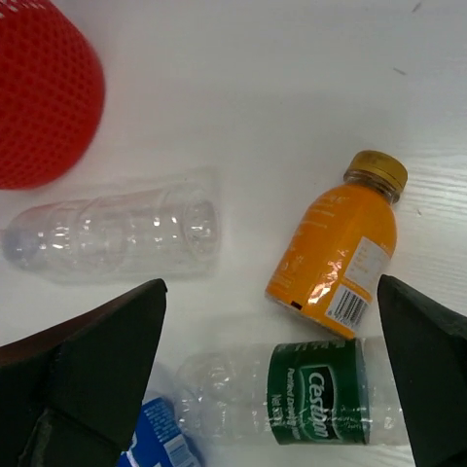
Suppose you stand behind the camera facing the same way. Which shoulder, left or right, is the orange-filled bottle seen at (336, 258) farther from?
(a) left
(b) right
a

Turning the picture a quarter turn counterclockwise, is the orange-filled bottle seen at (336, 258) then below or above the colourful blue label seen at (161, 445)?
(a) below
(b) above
b

